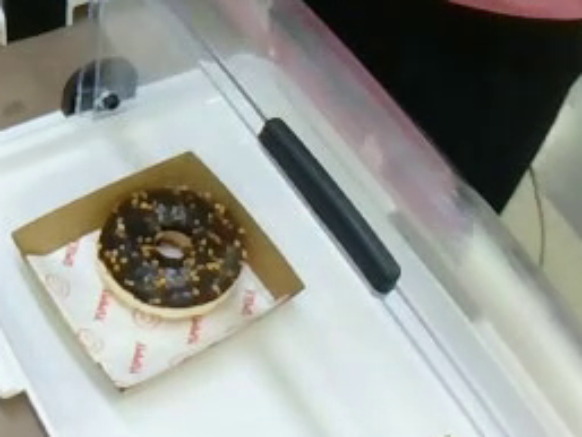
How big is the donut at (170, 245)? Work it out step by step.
Real size: about 9.2 cm
Edge pixels: (98, 252), (243, 252)
Size in the image = 243 - 98 = 145 px
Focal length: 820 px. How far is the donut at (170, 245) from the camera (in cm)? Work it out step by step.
Distance = focal length * real size / size in the image = 820 * 9.2 / 145 = 52.0 cm
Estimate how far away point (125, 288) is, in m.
0.504
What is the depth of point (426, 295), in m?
0.332
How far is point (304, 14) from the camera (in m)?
0.465
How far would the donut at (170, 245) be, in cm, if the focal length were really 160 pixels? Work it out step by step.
Distance = focal length * real size / size in the image = 160 * 9.2 / 145 = 10.2 cm
